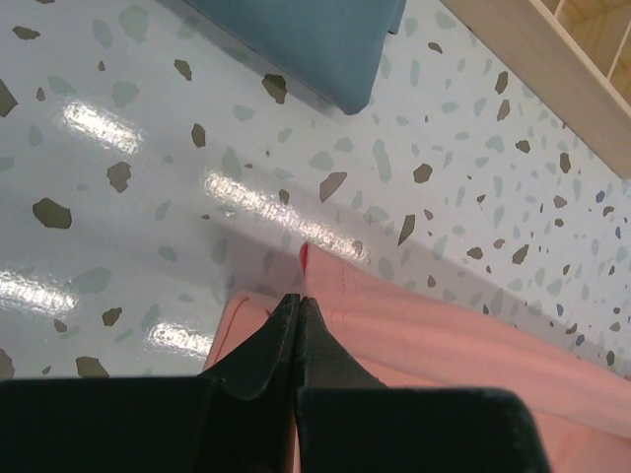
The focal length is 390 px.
larger camera distance the point at column 348, row 166 or the point at column 221, row 101 = point at column 348, row 166
the point at column 335, row 357 depth (mm) = 86
nearer of the point at column 520, row 160 and the point at column 57, row 323 = point at column 57, row 323
the point at column 85, row 355 camera distance (mm) = 219
estimated depth of the point at column 560, row 427 (mm) = 366
